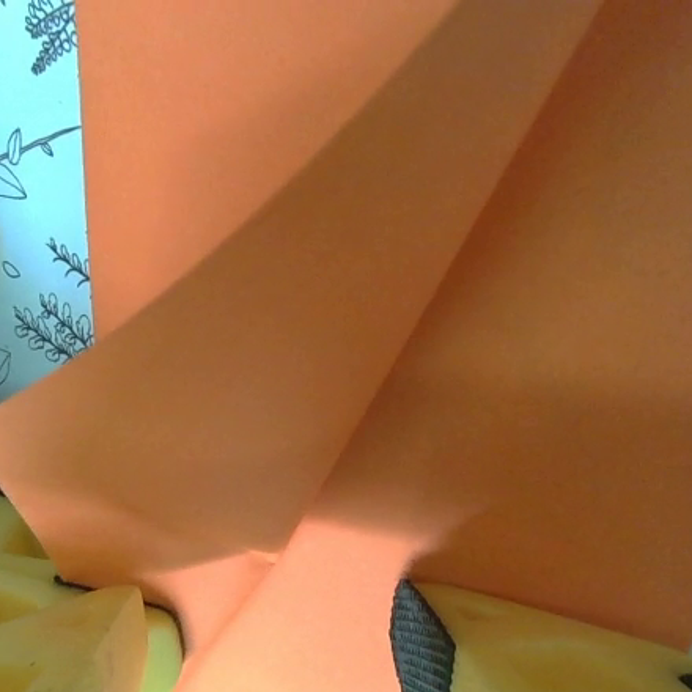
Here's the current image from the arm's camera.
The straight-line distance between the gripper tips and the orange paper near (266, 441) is 3.0 centimeters.
